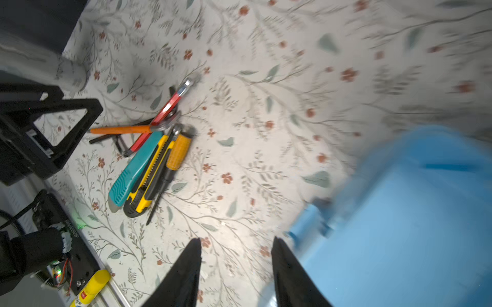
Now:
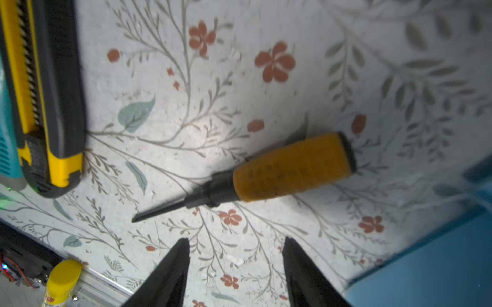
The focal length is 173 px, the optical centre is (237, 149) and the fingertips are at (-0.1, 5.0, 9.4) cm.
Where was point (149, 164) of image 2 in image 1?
[176, 209]
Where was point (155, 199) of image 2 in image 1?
[173, 227]
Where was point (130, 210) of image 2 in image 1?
[159, 233]
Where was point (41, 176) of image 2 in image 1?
[134, 205]
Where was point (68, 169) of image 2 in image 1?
[145, 205]
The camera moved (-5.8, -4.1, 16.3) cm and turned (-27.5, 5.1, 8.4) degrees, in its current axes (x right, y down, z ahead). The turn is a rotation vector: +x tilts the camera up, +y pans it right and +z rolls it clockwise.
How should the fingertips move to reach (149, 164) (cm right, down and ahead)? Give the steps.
Same point in image 1: (176, 209)
Lens distortion: small, but non-square pixels can throw off triangulation
Depth by eye ≈ 11.8 cm
Right of the camera = (x - centre x) × depth / focal length = (149 - 237) × 11.8 / 173 = -6.0 cm
Down from the camera = (y - centre y) × depth / focal length = (164 - 149) × 11.8 / 173 = 1.0 cm
From the fingertips = (right, down, depth) - fingertips = (-6.0, 1.0, 11.8) - (-0.1, 5.0, 9.4) = (-5.9, -4.0, 2.4) cm
Between the fingers? no
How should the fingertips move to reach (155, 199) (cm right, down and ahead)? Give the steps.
Same point in image 1: (173, 227)
Lens distortion: small, but non-square pixels can throw off triangulation
Depth by eye ≈ 13.1 cm
Right of the camera ≈ -6.2 cm
Down from the camera ≈ 3.5 cm
From the fingertips = (right, down, depth) - fingertips = (-6.2, 3.5, 13.1) - (-0.1, 5.0, 9.4) = (-6.1, -1.5, 3.7) cm
Between the fingers? no
